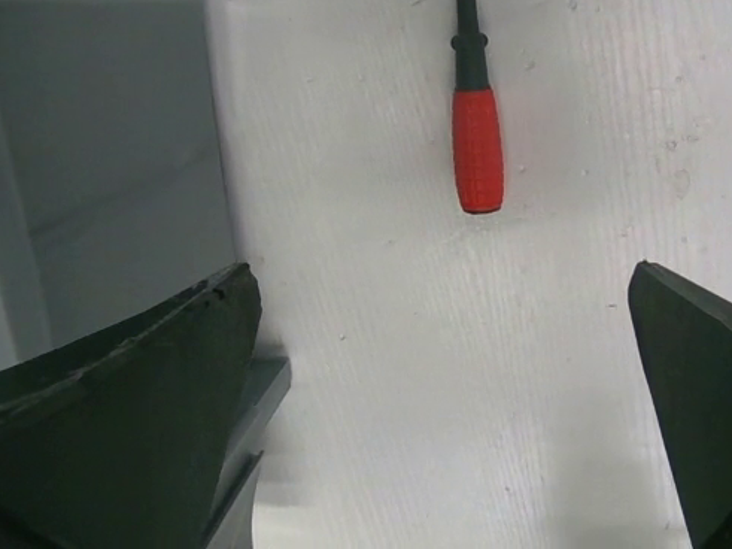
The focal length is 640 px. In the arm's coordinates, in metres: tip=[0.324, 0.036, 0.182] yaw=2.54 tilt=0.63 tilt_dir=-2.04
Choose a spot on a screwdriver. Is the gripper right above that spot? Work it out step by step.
Screwdriver: pixel (476, 139)
Where the gripper would land: (478, 153)
Error right in the image ~ -0.002 m
Error up in the image ~ 0.006 m
Image right, in the arm's axes = (cos(yaw), sin(yaw)) = (cos(2.54), sin(2.54)) = (-0.824, 0.566)
Image up, in the arm's axes = (-sin(yaw), cos(yaw)) = (-0.566, -0.824)
Move = error right * image right + error up * image up = -0.002 * (-0.824, 0.566) + 0.006 * (-0.566, -0.824) = (-0.002, -0.006) m
Target = tip + move = (0.324, 0.036) + (-0.002, -0.006) = (0.322, 0.030) m
Length of the move = sqrt((-0.002)**2 + (-0.006)**2) = 0.006 m
Lined up (within 0.02 m)? 0.006 < 0.02, so yes
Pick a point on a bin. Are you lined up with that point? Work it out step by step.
Bin: pixel (43, 102)
Where the gripper would land: (478, 153)
Error right in the image ~ -0.117 m
Error up in the image ~ 0.036 m
Image right, in the arm's axes = (cos(yaw), sin(yaw)) = (cos(2.54), sin(2.54)) = (-0.824, 0.566)
Image up, in the arm's axes = (-sin(yaw), cos(yaw)) = (-0.566, -0.824)
Move = error right * image right + error up * image up = -0.117 * (-0.824, 0.566) + 0.036 * (-0.566, -0.824) = (0.076, -0.096) m
Target = tip + move = (0.324, 0.036) + (0.076, -0.096) = (0.400, -0.060) m
Length of the move = sqrt(0.076**2 + (-0.096)**2) = 0.122 m
Lined up (within 0.02 m)? 0.122 >= 0.02, so no
